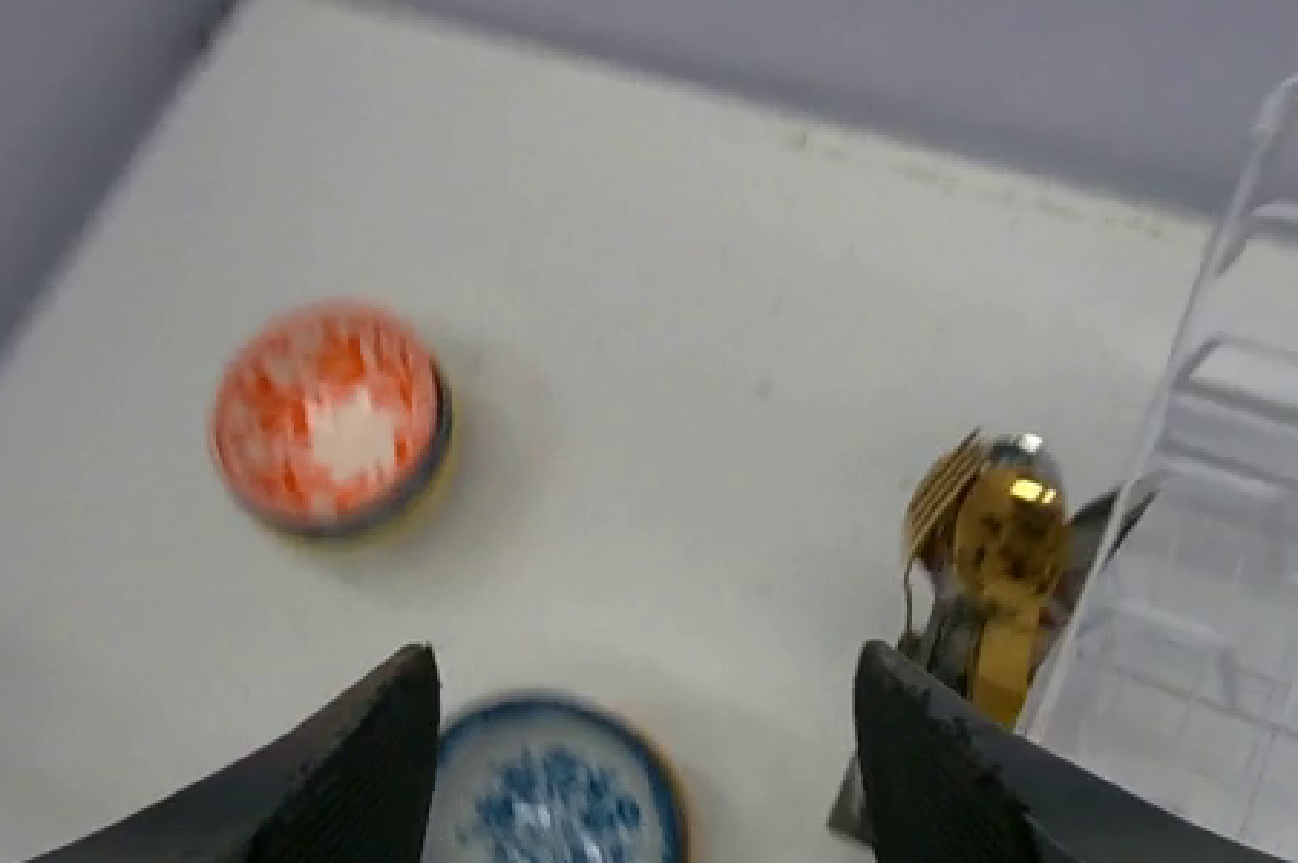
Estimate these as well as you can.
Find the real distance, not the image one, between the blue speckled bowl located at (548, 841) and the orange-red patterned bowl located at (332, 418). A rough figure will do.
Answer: Just about 250 millimetres.
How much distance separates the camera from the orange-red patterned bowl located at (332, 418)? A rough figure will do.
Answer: 593 millimetres or so.
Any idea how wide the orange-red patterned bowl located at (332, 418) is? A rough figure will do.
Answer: Approximately 119 millimetres.
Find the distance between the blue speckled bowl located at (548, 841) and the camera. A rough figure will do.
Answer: Somewhere near 489 millimetres.
